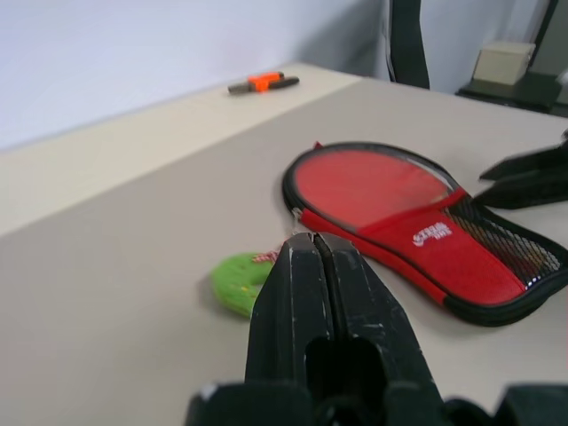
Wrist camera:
**Distance of the green zipper tag located at x=238, y=281 from the lens?
(A) 0.14 meters
(B) 0.25 meters
(C) 0.08 meters**
(B) 0.25 meters

**I'd like to know the distance between the green zipper tag located at x=238, y=281 and pixel x=495, y=248.
(A) 0.12 meters
(B) 0.21 meters
(C) 0.07 meters**
(B) 0.21 meters

**Looking at this photo, what's the depth of pixel x=312, y=201?
(A) 0.34 meters
(B) 0.50 meters
(C) 0.23 meters
(D) 0.16 meters**
(A) 0.34 meters

**Judge whether pixel x=513, y=238 lies more than 0.2 meters away from the camera.
(A) No
(B) Yes**
(B) Yes

**Need depth of pixel x=495, y=248 from the camera.
(A) 0.16 meters
(B) 0.09 meters
(C) 0.29 meters
(D) 0.50 meters**
(C) 0.29 meters

**distance from camera to pixel x=533, y=285?
(A) 0.26 meters
(B) 0.17 meters**
(A) 0.26 meters

